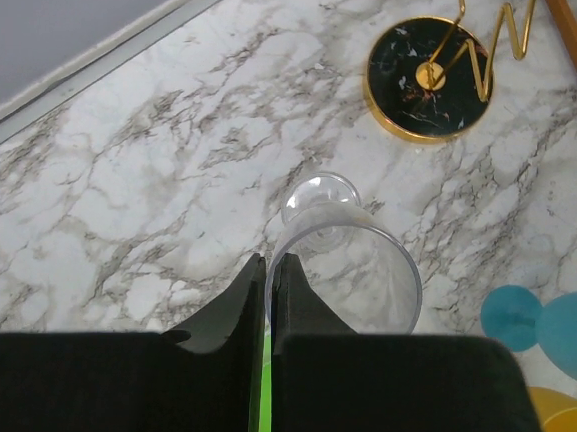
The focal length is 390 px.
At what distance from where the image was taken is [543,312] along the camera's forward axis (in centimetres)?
34.7

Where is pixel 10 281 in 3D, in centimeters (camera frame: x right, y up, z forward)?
(-31.8, -7.5, 44.7)

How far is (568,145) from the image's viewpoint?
0.471m

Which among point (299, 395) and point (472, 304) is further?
point (472, 304)

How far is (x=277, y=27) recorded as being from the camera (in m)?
0.489

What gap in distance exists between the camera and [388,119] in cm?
45.5

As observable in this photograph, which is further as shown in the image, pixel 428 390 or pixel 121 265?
pixel 121 265

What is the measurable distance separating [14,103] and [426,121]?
497 mm

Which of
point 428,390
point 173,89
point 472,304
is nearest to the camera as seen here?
point 428,390

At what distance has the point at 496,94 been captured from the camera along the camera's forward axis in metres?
0.479

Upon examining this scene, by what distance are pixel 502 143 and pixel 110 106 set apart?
1.573 feet

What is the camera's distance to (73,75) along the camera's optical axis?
1.585 ft

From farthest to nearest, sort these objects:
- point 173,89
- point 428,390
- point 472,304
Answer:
point 173,89
point 472,304
point 428,390

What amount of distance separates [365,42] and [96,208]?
384 mm

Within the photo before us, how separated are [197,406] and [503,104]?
538 millimetres

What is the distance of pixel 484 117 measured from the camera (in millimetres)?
476

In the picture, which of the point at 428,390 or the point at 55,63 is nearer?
the point at 428,390

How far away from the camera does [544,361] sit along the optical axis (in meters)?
0.439

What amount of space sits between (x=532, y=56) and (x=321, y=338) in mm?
586

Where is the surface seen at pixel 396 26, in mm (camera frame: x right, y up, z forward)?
(131, 229, 469)

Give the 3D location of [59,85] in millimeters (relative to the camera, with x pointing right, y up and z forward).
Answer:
(-283, 161, 481)

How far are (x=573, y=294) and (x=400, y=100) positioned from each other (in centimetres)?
26.5

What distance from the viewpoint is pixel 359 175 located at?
18.32 inches
